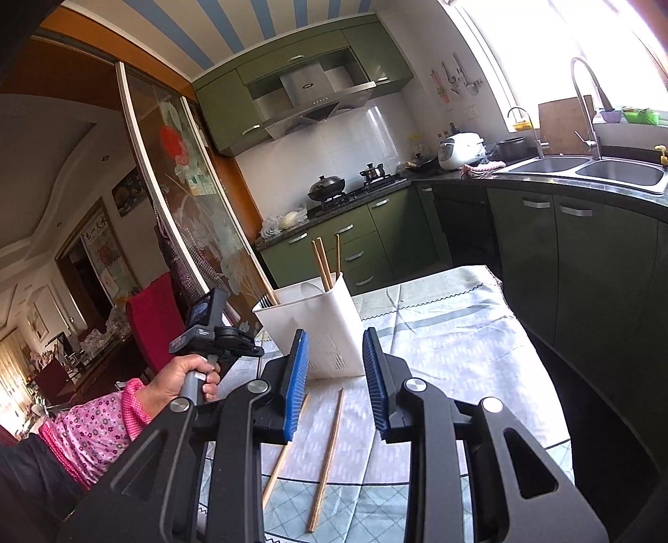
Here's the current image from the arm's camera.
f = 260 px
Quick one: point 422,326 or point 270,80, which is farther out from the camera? point 270,80
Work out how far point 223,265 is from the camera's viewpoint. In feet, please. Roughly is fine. 4 ft
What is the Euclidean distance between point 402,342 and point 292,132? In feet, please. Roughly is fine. 7 ft
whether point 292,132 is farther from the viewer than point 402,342 yes
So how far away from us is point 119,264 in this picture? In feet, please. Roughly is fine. 8 ft
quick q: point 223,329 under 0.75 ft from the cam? no
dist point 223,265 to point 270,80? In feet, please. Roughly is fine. 5 ft
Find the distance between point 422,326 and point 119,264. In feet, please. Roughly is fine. 11 ft
